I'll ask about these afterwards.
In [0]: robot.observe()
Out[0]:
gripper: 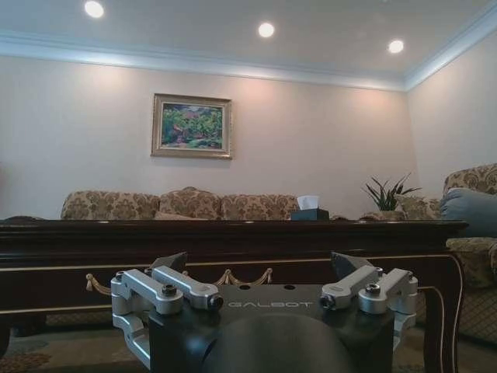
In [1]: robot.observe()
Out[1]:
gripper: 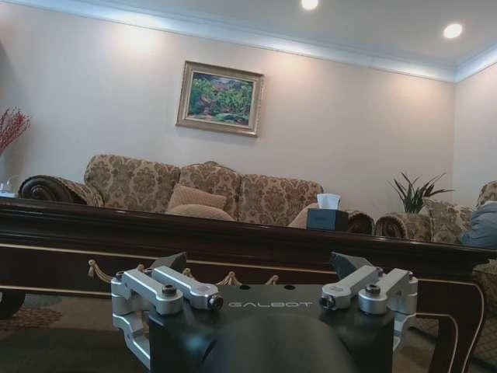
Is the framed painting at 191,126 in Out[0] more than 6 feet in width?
no
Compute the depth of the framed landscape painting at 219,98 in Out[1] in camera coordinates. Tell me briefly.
Depth: 9.8 feet.
